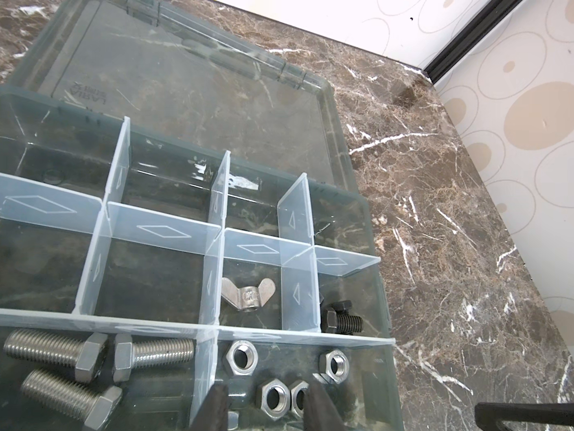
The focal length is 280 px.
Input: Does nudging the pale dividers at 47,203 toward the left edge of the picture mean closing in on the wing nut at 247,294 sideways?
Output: no
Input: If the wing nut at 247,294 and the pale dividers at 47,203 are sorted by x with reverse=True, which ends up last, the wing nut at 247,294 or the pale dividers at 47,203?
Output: the pale dividers
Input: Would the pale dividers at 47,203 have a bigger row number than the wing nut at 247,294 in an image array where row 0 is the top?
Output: no
